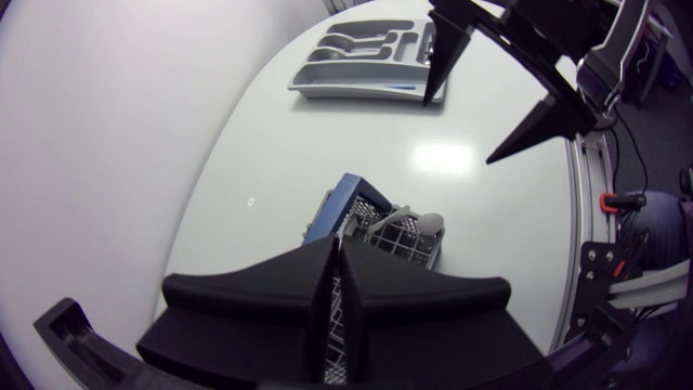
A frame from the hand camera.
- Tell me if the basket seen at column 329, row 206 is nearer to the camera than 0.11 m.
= Nope.
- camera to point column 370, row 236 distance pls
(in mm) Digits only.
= 256
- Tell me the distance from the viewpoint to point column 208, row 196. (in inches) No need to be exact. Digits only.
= 23
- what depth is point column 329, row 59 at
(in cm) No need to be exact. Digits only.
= 61
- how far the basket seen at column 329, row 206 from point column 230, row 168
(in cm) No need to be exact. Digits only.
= 50
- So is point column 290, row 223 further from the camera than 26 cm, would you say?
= Yep.
